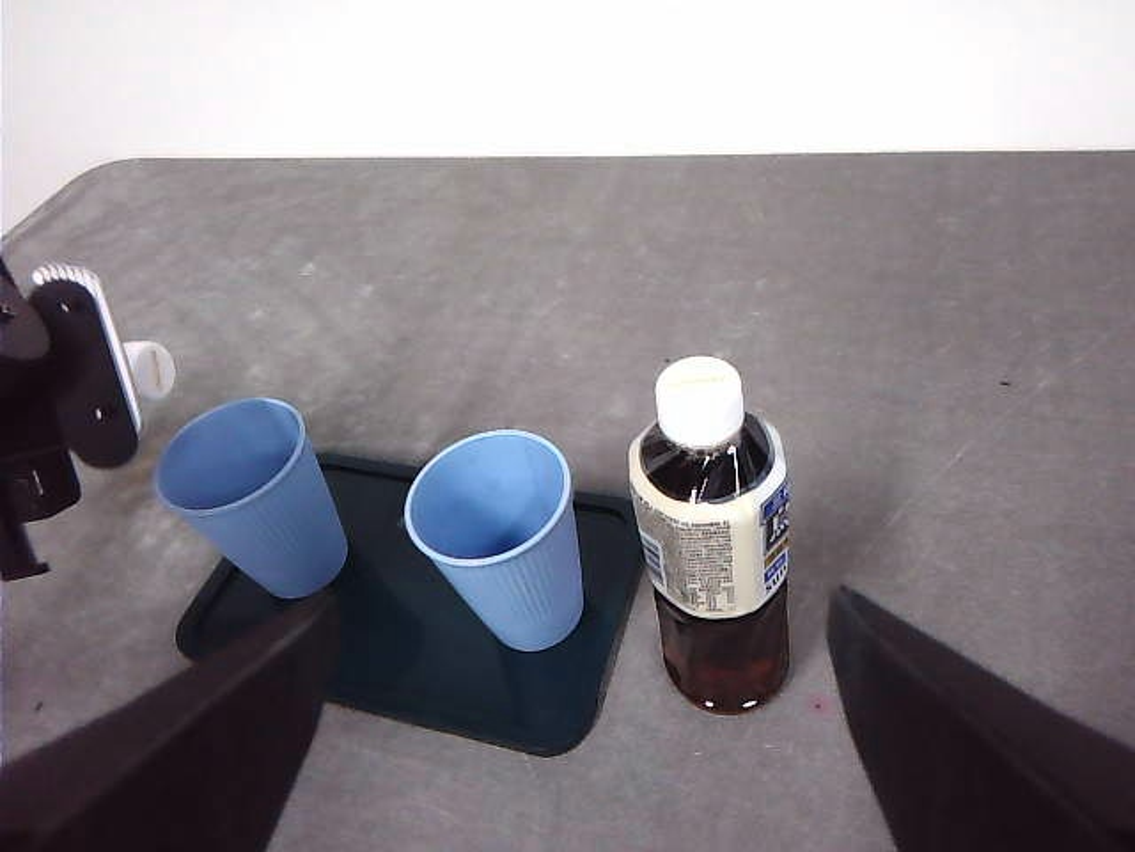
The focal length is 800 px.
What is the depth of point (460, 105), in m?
0.798
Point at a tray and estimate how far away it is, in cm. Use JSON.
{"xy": [422, 664], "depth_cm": 45.0}
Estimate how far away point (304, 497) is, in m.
0.450
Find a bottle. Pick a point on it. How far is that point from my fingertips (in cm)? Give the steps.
Where the fingertips would meet: at (588, 615), depth ≈ 12.3 cm
Bottle: at (712, 496), depth ≈ 28.9 cm
Ahead = object depth - fingertip depth = 28.9 - 12.3 = 16.6 cm
Right of the fingertips ≈ 4.6 cm
Down from the fingertips ≈ -0.3 cm
Total distance = sqrt(ahead^2 + right^2 + down^2) = sqrt(16.6^2 + 4.6^2 + (-0.3)^2) = 17.2 cm
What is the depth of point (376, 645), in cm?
46.3
